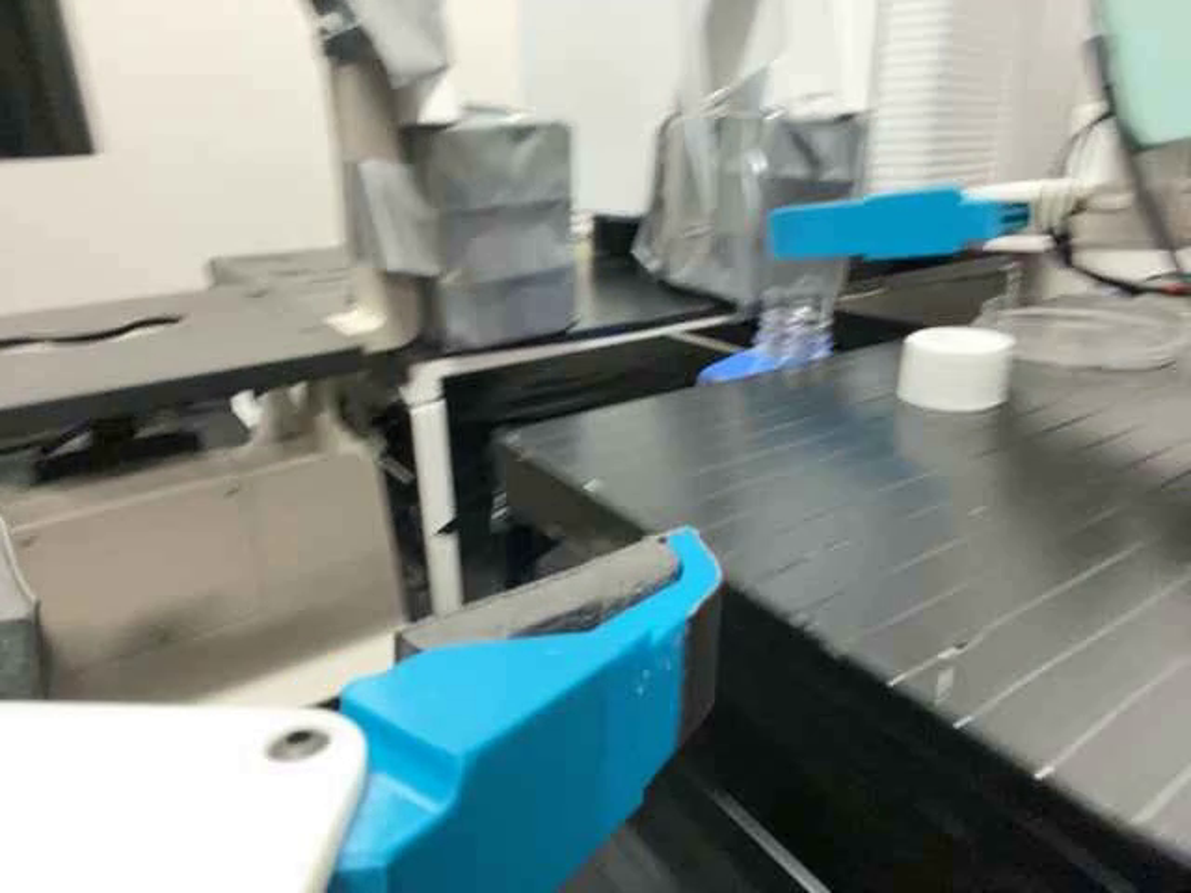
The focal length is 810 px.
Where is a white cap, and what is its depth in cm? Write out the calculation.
Location: (953, 363)
Opposite edges: (950, 410), (960, 328)
Span in pixels = sqrt((960 - 950)^2 + (410 - 328)^2) = 83 px
Real span: about 3.5 cm
Distance = focal length * real span / span in pixels = 810 * 3.5 / 83 = 34.2 cm
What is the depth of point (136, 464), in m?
0.378
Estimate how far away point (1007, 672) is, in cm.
17.3
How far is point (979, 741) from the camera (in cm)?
15.6
